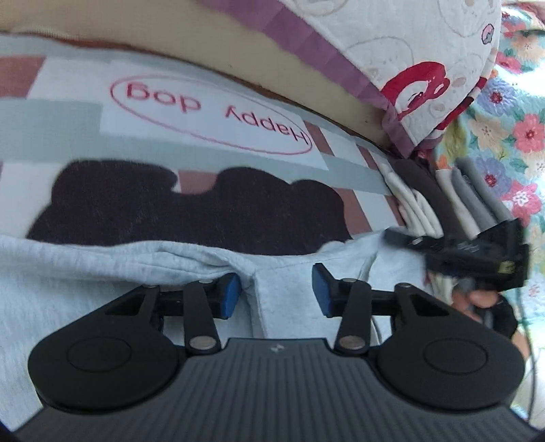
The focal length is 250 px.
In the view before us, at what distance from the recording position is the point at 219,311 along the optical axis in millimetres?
95

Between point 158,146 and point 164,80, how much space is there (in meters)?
0.096

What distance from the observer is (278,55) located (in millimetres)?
317

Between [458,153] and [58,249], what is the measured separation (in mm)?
902

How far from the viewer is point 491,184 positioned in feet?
1.952

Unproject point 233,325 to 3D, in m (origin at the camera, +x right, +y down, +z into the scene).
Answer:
(-0.025, 0.068, 0.140)

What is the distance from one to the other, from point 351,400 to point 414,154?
772 millimetres

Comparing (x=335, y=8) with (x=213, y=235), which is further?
(x=335, y=8)

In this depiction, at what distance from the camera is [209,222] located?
0.179 metres

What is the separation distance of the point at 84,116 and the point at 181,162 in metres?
0.091

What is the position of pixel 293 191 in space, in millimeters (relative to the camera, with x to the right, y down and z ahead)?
(19, -21, 267)

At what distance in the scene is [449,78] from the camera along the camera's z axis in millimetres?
438

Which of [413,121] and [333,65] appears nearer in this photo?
[333,65]

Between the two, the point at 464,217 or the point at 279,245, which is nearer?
the point at 279,245

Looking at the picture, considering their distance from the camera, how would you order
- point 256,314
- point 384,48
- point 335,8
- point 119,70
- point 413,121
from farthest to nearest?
point 413,121 > point 384,48 > point 335,8 > point 119,70 > point 256,314

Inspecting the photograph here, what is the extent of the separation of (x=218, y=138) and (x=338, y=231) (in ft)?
0.543

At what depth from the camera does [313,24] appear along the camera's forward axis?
279 millimetres

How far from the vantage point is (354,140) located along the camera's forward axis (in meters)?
0.525

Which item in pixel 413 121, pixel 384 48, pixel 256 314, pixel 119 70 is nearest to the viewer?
pixel 256 314

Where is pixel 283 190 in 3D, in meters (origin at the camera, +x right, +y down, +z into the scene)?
(0.008, -0.022, 0.256)

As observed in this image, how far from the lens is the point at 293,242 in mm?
227

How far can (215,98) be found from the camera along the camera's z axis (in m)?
0.260

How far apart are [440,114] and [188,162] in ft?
2.262
